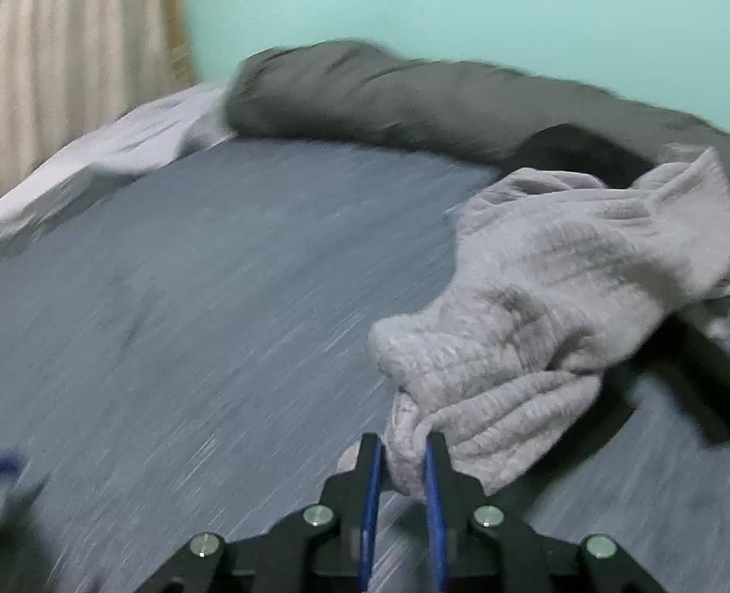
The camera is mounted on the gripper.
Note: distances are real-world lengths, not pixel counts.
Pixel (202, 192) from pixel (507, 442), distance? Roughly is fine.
It comes to 64 centimetres.
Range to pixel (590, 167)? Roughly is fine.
I'd say 37 centimetres.
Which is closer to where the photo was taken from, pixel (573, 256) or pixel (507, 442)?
pixel (507, 442)
